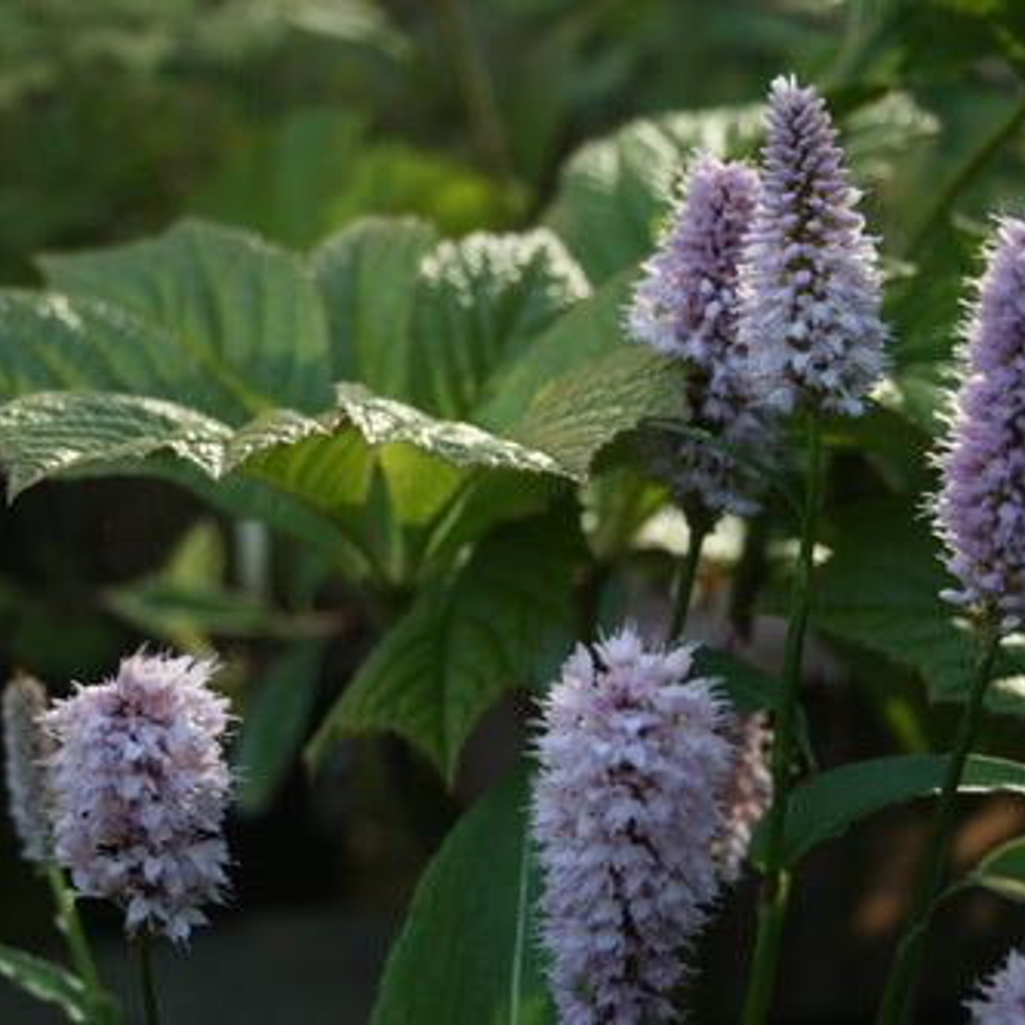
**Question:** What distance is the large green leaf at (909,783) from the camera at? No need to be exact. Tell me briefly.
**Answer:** Estimated at 368 mm.

